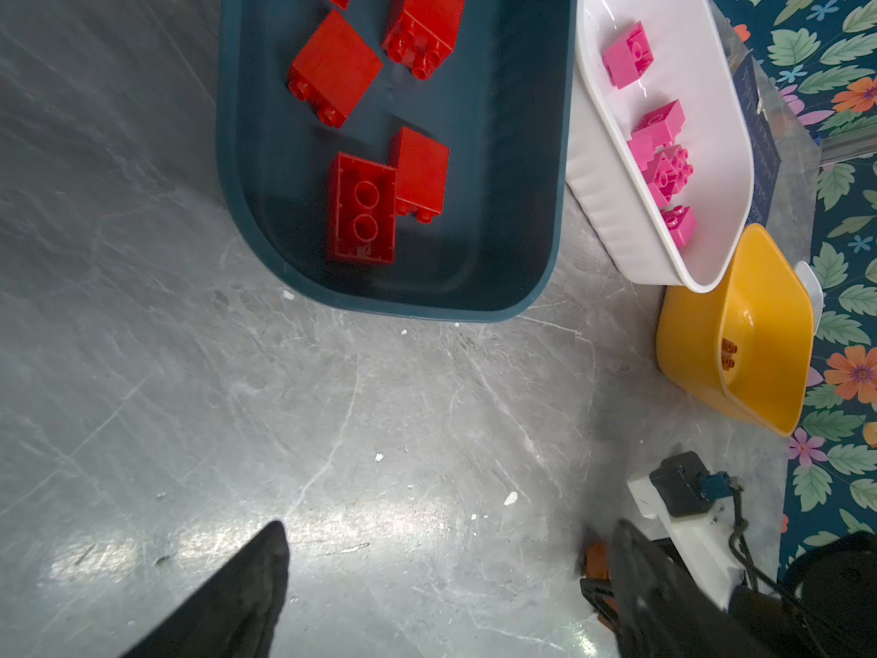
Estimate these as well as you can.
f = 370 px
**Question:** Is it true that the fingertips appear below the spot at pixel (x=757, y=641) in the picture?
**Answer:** No.

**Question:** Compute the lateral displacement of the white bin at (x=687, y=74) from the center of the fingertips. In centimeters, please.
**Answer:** That's 20.3cm to the right.

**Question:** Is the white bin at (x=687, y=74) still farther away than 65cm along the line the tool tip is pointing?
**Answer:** No.

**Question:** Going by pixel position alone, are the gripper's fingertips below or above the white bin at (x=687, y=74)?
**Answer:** The gripper's fingertips appear below the white bin at (x=687, y=74) in the photo.

